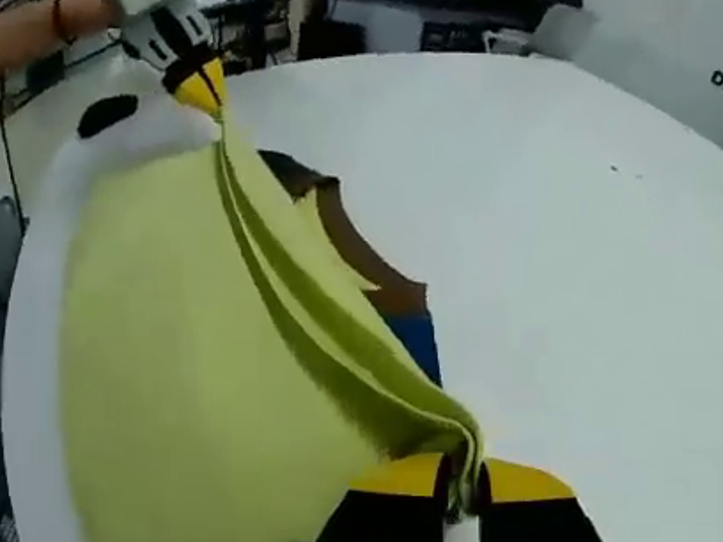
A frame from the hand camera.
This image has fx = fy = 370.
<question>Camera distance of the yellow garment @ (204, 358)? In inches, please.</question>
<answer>5.8 in</answer>
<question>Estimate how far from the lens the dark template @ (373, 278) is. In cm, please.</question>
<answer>20.5 cm</answer>
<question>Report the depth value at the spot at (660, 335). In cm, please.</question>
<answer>17.5 cm</answer>
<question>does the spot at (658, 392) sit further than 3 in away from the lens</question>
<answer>yes</answer>
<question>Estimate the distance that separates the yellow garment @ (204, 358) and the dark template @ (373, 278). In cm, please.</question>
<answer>10.0 cm</answer>
